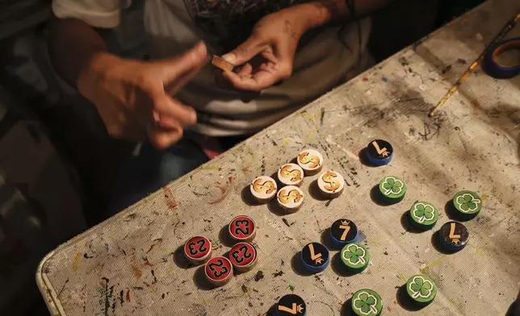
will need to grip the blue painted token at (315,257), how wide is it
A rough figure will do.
4 centimetres

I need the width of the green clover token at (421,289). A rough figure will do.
4 centimetres

